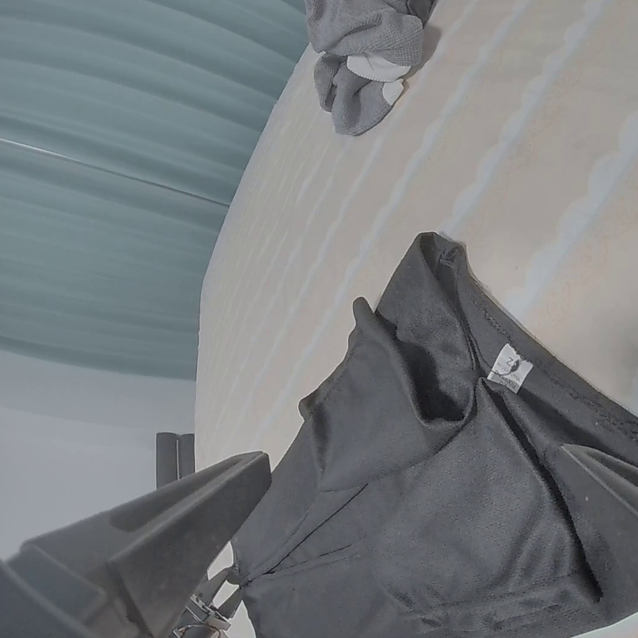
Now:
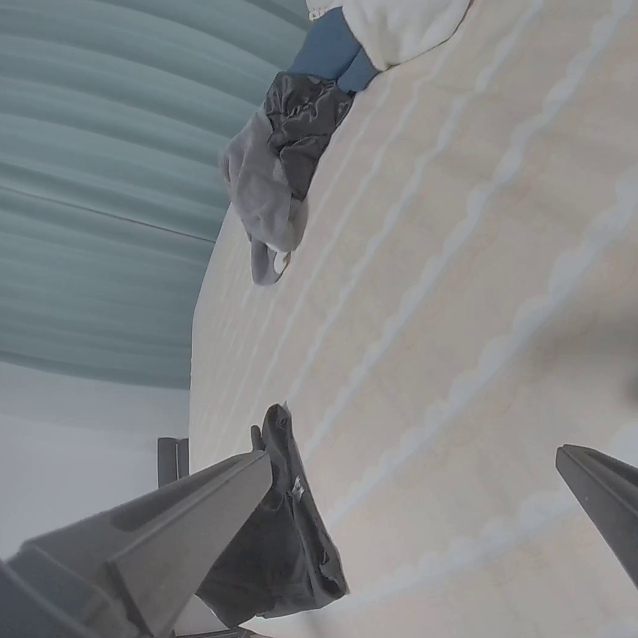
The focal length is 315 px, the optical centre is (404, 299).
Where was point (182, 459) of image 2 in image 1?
[184, 455]
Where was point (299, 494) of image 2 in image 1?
[515, 378]
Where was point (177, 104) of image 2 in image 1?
[199, 51]
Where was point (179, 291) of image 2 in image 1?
[186, 265]
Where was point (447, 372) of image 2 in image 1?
out of view
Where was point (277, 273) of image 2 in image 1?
[387, 104]
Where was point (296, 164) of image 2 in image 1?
out of view
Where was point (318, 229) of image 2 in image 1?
[473, 23]
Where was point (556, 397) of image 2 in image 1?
out of view
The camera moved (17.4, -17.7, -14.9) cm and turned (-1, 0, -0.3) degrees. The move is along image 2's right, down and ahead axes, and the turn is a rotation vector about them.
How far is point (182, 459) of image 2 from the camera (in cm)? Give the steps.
Match in image 1: (184, 455)
Lens distortion: too large to triangulate
Depth by eye ≈ 202.9 cm
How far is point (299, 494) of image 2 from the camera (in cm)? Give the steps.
Match in image 1: (515, 378)
Lens distortion: too large to triangulate
Depth by eye ≈ 30.6 cm
